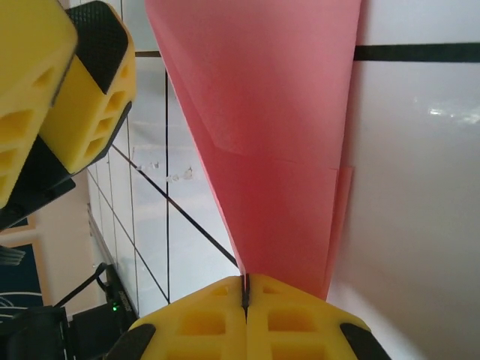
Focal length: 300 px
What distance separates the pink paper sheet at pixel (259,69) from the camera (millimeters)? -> 106
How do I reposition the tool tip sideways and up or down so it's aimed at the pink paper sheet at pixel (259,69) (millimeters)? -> right: 5, then up: 62
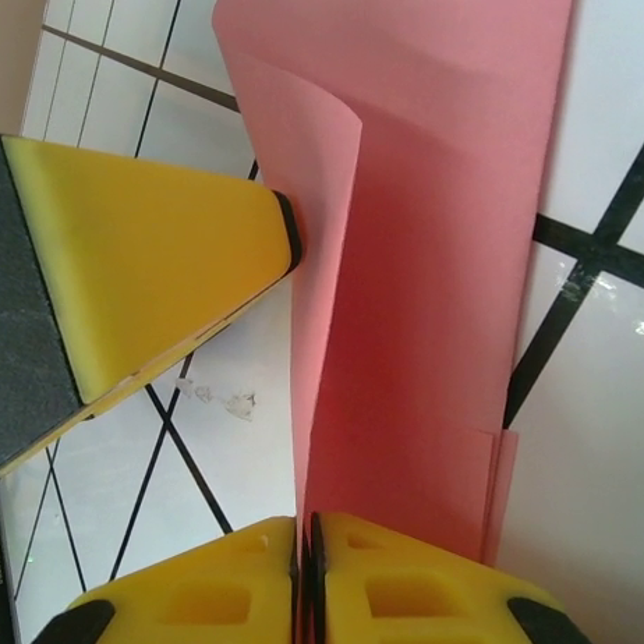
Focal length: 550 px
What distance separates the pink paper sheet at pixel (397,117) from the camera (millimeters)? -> 106
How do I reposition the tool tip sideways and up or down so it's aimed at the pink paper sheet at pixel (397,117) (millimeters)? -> right: 17, then up: 64
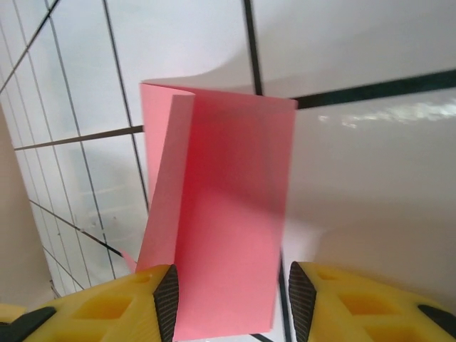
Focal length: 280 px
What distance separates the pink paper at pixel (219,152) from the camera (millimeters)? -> 110
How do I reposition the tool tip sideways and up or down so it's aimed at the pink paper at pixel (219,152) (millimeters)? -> left: 6, then up: 31
